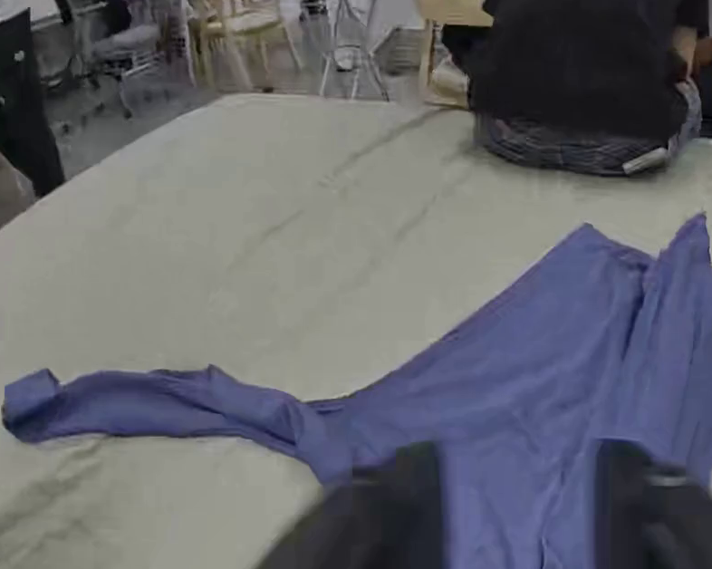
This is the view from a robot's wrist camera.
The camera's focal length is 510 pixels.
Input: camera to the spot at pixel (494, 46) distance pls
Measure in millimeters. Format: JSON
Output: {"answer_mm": 785}
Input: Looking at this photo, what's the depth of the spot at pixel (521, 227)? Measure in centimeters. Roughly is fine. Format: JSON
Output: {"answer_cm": 65}
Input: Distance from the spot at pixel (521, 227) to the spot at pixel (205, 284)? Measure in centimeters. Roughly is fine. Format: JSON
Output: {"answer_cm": 41}
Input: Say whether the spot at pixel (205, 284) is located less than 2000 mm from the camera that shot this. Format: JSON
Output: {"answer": true}
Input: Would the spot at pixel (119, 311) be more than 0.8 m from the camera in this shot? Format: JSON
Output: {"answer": false}
